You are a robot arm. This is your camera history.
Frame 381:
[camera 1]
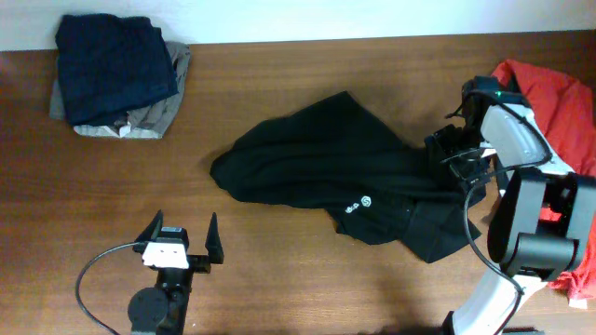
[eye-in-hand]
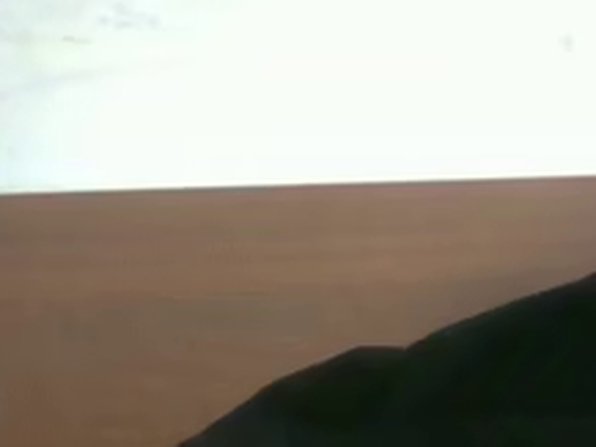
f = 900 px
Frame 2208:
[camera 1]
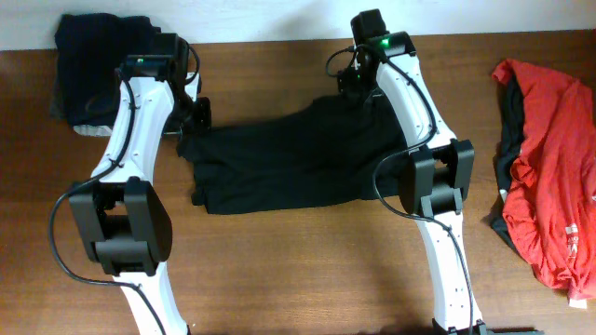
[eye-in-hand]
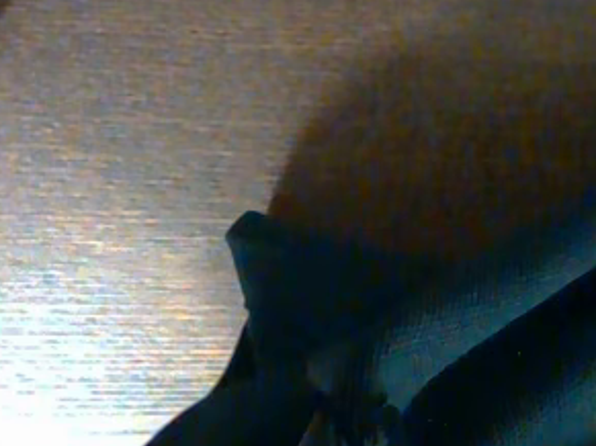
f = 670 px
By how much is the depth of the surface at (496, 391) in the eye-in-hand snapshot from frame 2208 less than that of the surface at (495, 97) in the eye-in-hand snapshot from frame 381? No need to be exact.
50 cm
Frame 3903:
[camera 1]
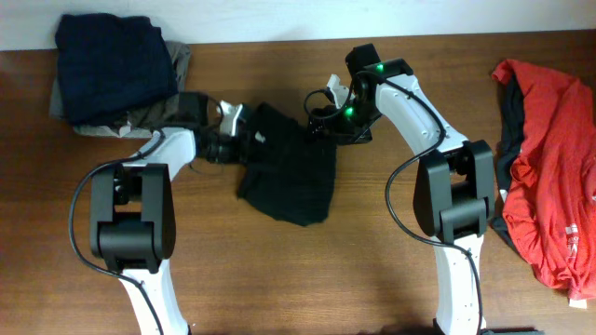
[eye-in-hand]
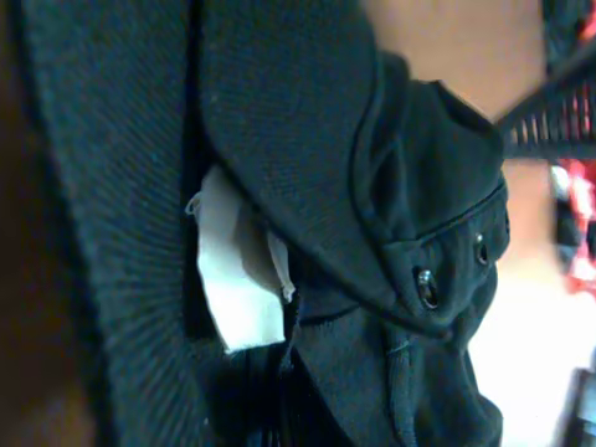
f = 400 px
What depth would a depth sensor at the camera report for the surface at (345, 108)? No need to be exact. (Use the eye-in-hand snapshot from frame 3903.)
About 12 cm
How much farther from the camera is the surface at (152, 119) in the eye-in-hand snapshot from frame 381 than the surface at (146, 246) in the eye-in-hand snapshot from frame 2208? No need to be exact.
41 cm
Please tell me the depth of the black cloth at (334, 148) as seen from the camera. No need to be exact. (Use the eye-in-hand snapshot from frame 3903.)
About 12 cm
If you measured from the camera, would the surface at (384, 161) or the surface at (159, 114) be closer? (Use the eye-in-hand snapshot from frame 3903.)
The surface at (159, 114)
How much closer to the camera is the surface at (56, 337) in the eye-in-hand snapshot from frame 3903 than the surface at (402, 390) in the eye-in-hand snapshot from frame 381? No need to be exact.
31 cm
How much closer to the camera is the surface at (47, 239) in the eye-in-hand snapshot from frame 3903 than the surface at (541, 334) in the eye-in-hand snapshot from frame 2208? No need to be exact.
9 cm
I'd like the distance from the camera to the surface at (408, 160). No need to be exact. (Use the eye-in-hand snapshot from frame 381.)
About 68 cm
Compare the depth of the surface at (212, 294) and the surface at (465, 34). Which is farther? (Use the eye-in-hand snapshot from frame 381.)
The surface at (465, 34)
